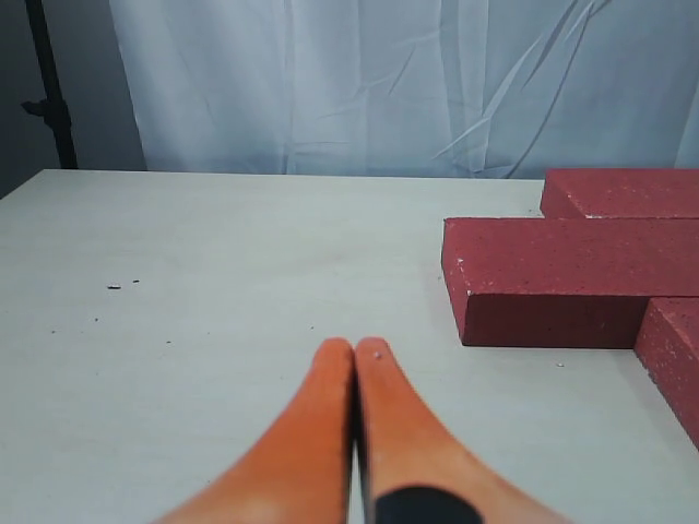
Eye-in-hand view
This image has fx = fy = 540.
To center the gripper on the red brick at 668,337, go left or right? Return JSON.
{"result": "right"}

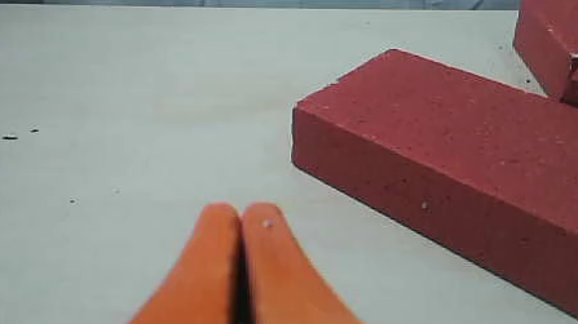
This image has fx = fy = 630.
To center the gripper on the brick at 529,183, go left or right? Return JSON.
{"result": "right"}

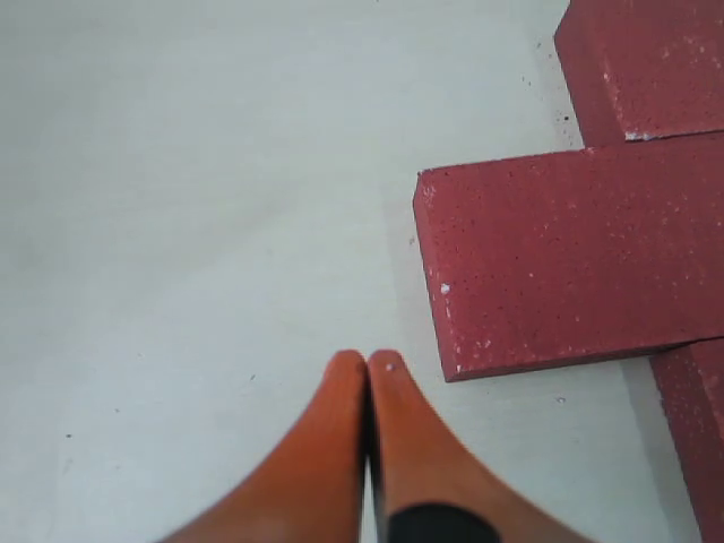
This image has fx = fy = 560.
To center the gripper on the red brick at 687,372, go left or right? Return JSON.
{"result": "right"}

